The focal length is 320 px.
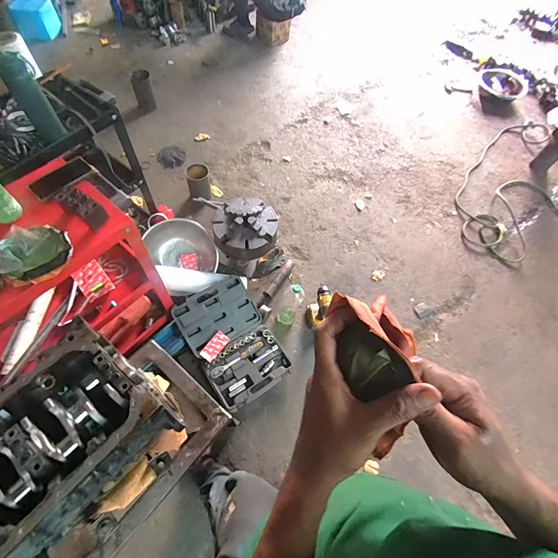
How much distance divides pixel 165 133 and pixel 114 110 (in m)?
1.166

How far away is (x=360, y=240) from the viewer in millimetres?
1882

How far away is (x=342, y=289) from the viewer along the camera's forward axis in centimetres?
169.4

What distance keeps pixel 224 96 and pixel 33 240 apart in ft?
7.122

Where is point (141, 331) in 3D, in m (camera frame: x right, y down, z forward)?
(-0.598, 0.230, 1.415)

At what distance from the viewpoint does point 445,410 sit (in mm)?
256

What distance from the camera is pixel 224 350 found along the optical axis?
140.2 cm

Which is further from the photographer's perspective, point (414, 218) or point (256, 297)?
point (414, 218)

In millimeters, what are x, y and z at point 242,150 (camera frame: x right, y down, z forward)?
(-248, -866, 2185)

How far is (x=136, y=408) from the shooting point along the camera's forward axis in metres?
0.716

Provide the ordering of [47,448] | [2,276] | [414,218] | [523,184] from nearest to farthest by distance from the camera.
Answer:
[47,448]
[2,276]
[414,218]
[523,184]

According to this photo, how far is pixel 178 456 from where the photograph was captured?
970 mm

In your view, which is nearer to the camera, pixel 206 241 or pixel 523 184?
pixel 206 241

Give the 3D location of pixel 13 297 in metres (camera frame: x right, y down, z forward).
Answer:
(-0.622, 0.044, 0.759)

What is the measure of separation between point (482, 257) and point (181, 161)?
6.317ft

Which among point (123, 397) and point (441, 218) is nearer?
point (123, 397)

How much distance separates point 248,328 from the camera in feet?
4.824

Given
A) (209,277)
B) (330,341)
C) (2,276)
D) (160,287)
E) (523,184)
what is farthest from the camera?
(523,184)

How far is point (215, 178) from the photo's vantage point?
6.602 feet

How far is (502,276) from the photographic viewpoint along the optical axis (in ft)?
6.069

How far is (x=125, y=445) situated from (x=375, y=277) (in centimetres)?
139.3

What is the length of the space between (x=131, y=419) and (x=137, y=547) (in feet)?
2.585

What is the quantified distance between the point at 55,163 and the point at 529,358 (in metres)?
2.151
